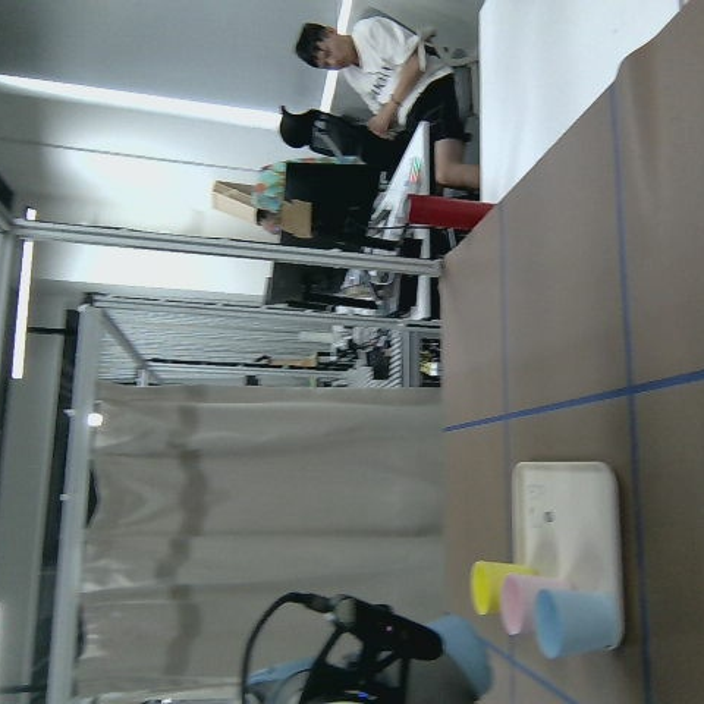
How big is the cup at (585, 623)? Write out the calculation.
Real size ≈ 10.1 cm
Edges: (536, 623), (622, 623)
Apparent size = 622 - 536 = 86 px
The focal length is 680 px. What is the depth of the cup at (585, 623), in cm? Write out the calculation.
Distance = focal length * real size / apparent size = 680 * 10.1 / 86 = 79.9 cm
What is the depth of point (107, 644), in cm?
184.3
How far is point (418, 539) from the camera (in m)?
2.094
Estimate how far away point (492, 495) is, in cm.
122.8
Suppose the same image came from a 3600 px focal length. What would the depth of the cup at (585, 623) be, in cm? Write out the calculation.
Distance = focal length * real size / apparent size = 3600 * 10.1 / 86 = 422.8 cm
